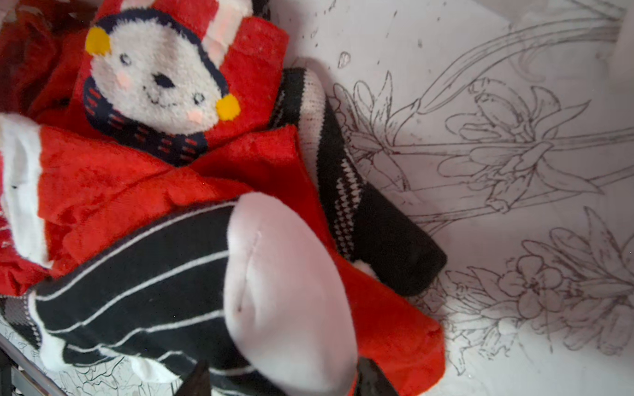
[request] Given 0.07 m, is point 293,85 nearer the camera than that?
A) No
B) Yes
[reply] A
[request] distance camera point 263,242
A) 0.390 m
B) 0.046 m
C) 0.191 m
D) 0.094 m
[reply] D
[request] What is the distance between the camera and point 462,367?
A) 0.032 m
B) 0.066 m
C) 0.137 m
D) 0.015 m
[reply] C
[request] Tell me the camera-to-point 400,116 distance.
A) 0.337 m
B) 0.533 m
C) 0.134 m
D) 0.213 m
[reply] C
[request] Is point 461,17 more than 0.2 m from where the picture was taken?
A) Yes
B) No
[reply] B
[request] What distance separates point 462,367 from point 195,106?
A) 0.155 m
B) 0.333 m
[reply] A
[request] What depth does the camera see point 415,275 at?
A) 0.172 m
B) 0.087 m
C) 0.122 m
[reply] C
